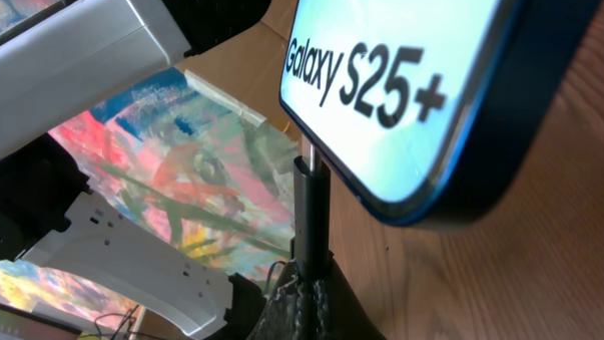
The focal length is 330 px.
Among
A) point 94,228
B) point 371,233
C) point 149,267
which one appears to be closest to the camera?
point 94,228

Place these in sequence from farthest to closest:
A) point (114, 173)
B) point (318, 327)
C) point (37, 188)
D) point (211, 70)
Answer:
point (114, 173), point (211, 70), point (37, 188), point (318, 327)

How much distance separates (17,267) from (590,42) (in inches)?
62.94

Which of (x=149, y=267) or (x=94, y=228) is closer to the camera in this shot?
(x=94, y=228)

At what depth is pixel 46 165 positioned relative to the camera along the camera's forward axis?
0.268 m

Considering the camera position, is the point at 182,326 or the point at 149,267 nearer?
the point at 149,267

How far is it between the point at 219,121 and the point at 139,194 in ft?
1.346

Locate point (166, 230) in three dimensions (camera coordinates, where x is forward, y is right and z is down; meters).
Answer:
(1.186, -0.493, 0.219)

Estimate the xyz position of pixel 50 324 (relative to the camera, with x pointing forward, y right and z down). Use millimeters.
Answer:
(1273, -988, 606)

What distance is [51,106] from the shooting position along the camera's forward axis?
19.8cm

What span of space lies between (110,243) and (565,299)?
0.386 m

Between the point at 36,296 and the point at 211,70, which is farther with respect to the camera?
the point at 36,296

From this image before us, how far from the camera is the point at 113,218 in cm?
30.5

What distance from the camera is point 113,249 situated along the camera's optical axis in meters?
0.297

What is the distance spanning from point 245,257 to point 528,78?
1.322m

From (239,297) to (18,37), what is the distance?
314 mm

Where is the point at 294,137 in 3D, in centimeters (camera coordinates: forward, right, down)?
(92.0, -2.0, -9.1)

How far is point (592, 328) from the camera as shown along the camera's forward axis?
235 mm

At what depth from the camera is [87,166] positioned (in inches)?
38.66

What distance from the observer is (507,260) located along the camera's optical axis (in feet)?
0.997

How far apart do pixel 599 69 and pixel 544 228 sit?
170 millimetres

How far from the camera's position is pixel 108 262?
294 millimetres

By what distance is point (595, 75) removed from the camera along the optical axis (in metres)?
0.316
